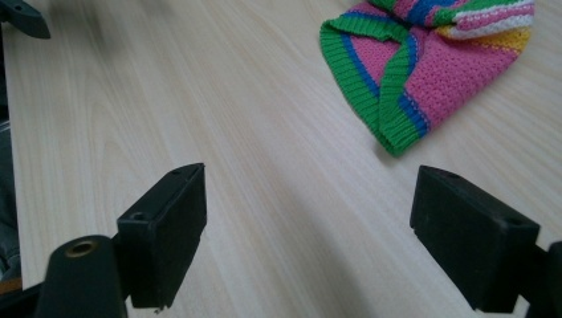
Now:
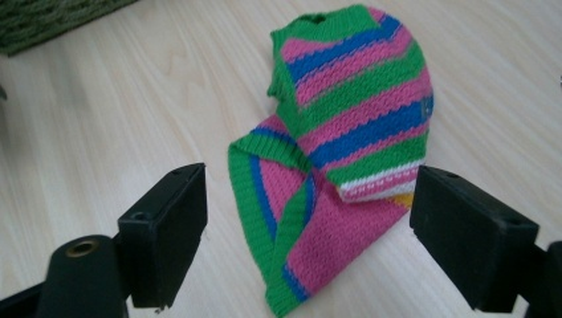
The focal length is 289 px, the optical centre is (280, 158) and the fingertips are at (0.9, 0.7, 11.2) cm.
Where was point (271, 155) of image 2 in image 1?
[363, 31]
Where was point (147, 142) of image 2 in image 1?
[236, 35]
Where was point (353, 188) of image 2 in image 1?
[468, 16]
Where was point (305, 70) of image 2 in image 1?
out of view
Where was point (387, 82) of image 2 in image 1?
out of view
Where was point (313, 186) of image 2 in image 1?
[415, 41]
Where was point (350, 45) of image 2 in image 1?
out of view
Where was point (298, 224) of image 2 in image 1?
[402, 77]
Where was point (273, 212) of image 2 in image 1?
[372, 76]
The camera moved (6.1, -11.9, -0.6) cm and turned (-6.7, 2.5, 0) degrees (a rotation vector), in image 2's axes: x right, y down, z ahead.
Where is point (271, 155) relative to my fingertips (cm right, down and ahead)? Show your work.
Match in image 1: (363, 31)
Lens distortion: small
Without the rotation = (363, 31) rotated by (6.7, -2.5, 0) degrees = (354, -10)
Parallax in y = -10 − 155 = -165 px
Pixels from centre = -10 − 158 = -168 px
Depth = (focal length × move down − pixels from centre × move ahead) ÷ parallax = (289 × (-11.9) − (-168) × (-0.6)) ÷ (-165) = (-3439.1 − 100.8) ÷ (-165) = -3539.9 ÷ (-165) = 21.5 cm
Right of the camera = (x − centre x) × depth ÷ focal length = (271 − 280) × 21.5 ÷ 289 = -0.7 cm
Down from the camera = (y − centre y) × depth ÷ focal length = (155 − 158) × 21.5 ÷ 289 = -0.2 cm
Offset = (right, down, depth) − fingertips = (-0.7, -0.2, 21.5) − (0.9, 0.7, 11.2) = (-1.6, -0.9, 10.3) cm
Between the fingers? no
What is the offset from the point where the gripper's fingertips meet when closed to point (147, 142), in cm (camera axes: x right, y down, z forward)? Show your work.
Match in image 1: (236, 35)
Lens distortion: small
Without the rotation = (236, 35) rotated by (6.7, -2.5, 0) degrees = (220, -8)
Parallax in y = -8 − 142 = -150 px
Pixels from centre = -8 − 158 = -166 px
Depth = (focal length × move down − pixels from centre × move ahead) ÷ parallax = (289 × (-11.9) − (-166) × (-0.6)) ÷ (-150) = (-3439.1 − 99.6) ÷ (-150) = -3538.7 ÷ (-150) = 23.6 cm
Right of the camera = (x − centre x) × depth ÷ focal length = (147 − 280) × 23.6 ÷ 289 = -10.9 cm
Down from the camera = (y − centre y) × depth ÷ focal length = (142 − 158) × 23.6 ÷ 289 = -1.3 cm
Offset = (right, down, depth) − fingertips = (-10.9, -1.3, 23.6) − (0.9, 0.7, 11.2) = (-11.8, -2.0, 12.4) cm
Between the fingers? no
